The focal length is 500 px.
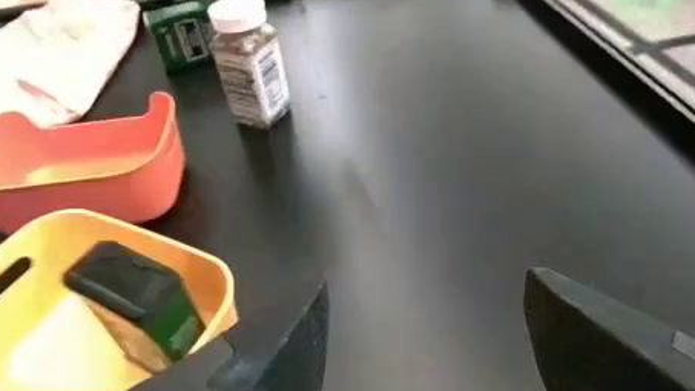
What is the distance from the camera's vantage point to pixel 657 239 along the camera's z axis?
36.1 cm

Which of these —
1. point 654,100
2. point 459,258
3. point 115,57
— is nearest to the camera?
point 459,258

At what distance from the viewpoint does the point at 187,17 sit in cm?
61.7

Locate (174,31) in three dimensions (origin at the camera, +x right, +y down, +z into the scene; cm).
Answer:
(-20.4, -19.4, 60.8)

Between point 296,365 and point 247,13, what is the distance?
1.376 ft

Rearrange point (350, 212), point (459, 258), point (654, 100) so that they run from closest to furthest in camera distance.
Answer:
point (459, 258), point (350, 212), point (654, 100)

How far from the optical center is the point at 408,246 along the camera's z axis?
0.381m

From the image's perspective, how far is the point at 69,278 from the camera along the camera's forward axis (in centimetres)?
26.8

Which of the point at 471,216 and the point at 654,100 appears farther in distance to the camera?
the point at 654,100

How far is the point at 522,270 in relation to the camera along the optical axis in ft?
1.159

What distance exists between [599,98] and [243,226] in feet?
1.248

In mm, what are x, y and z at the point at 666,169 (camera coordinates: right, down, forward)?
(278, -23, 417)

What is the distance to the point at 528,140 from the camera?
466 mm

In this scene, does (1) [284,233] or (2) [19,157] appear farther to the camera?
(2) [19,157]

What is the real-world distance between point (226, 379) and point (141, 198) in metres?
0.360

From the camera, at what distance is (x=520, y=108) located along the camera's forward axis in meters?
0.507

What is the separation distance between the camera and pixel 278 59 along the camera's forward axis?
50.0cm

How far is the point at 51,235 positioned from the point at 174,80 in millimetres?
317

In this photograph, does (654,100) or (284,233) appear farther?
(654,100)

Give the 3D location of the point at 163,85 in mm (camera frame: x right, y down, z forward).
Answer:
(-217, -130, 607)

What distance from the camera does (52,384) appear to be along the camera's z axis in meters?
0.318

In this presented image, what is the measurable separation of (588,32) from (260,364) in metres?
0.624

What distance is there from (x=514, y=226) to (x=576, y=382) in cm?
31.9
